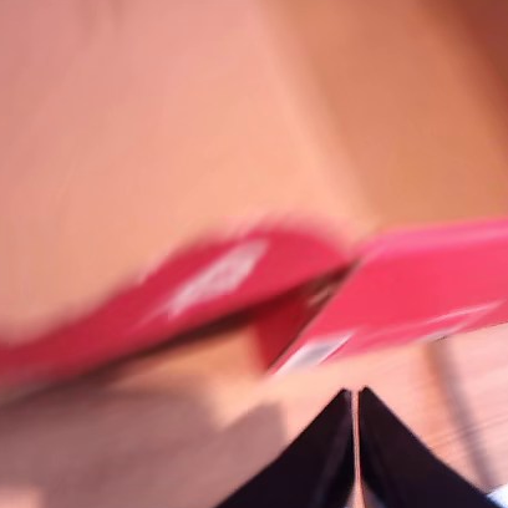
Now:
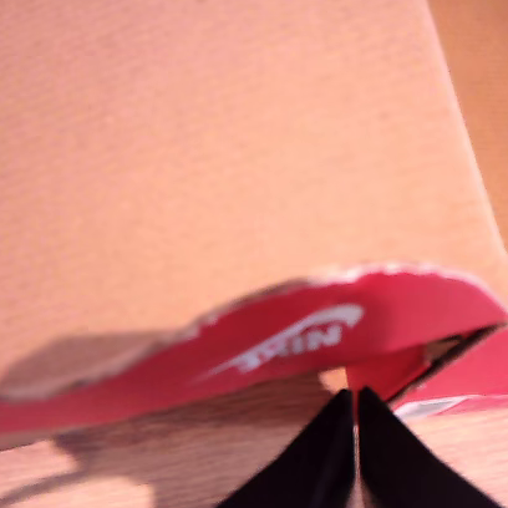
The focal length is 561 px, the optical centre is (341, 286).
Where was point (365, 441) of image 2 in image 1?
on the gripper
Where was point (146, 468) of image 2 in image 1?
[88, 434]
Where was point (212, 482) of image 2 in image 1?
[149, 438]
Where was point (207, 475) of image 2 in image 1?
[144, 433]
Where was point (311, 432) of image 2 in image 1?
on the gripper
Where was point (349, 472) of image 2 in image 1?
on the gripper
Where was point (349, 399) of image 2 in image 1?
on the gripper
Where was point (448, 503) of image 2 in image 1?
on the gripper
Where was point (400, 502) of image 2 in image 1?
on the gripper
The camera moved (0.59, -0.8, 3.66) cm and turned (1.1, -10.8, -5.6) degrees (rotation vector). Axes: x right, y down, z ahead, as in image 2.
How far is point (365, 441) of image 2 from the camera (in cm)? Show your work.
Match in image 1: it moves with the camera, so can't triangulate
Estimated depth ≈ 10.7 cm
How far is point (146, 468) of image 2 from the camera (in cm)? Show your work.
Match in image 1: (88, 434)
Lens distortion: small
Without the rotation = (88, 434) rotated by (-1.1, 10.8, 5.6) degrees = (193, 417)
Shift in y = 417 − 468 = -51 px
Pixels from centre = 417 − 286 = 131 px
Depth = (focal length × move down − pixels from centre × move ahead) ÷ shift = (561 × (-0.8) − 131 × 3.66) ÷ (-51) = (-448.8 − 479.46) ÷ (-51) = -928.26 ÷ (-51) = 18.2 cm
